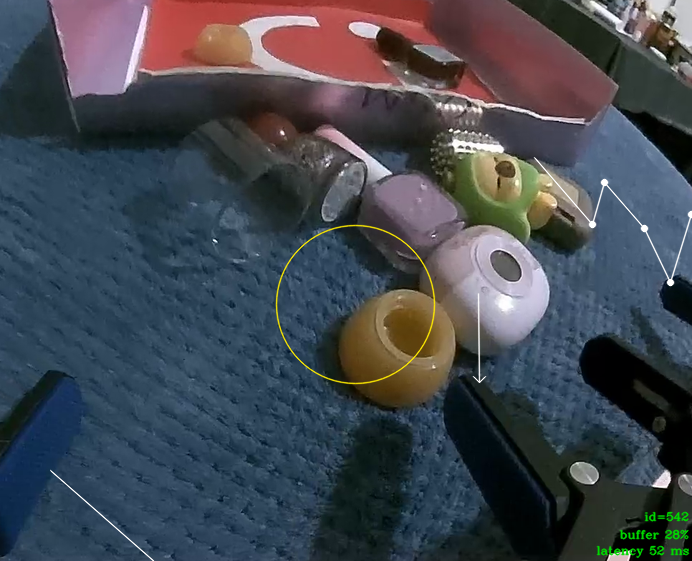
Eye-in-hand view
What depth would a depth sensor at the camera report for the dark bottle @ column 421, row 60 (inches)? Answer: 10.9 in
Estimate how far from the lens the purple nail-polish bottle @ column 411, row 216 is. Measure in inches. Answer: 6.4 in
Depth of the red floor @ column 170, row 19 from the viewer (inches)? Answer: 10.5 in
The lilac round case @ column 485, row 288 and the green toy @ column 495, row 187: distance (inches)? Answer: 2.1 in
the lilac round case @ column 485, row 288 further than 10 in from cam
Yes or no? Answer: no
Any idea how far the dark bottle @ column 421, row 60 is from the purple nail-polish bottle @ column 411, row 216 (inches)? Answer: 6.9 in
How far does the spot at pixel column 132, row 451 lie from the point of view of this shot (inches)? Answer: 3.9 in
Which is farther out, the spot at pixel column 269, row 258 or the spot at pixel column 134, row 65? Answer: the spot at pixel column 134, row 65
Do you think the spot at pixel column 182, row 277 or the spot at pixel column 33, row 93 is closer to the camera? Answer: the spot at pixel column 182, row 277
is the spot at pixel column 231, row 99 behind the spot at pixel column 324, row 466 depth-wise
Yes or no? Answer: yes
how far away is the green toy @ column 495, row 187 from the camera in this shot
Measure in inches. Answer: 6.9 in
